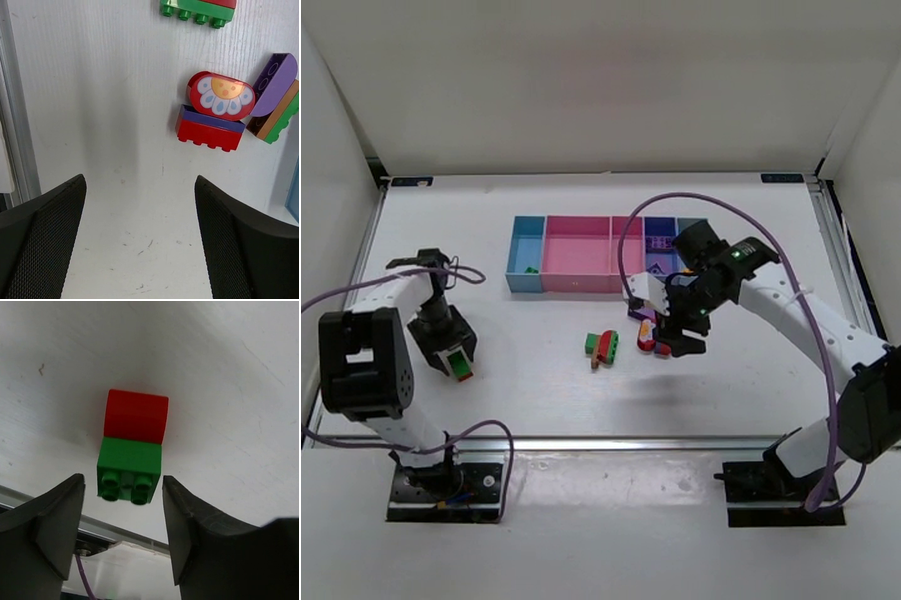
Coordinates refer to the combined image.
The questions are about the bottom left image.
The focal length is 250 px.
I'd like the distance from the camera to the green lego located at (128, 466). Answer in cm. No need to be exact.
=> Approximately 12 centimetres.
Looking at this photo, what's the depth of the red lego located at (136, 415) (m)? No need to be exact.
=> Roughly 0.12 metres.
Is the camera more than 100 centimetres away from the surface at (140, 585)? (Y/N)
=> N
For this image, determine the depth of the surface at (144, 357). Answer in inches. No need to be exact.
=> Roughly 4 inches.
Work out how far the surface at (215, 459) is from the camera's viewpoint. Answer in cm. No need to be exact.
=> Depth: 17 centimetres.
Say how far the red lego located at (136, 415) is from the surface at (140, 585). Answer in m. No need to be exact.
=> Straight line: 0.54 metres.
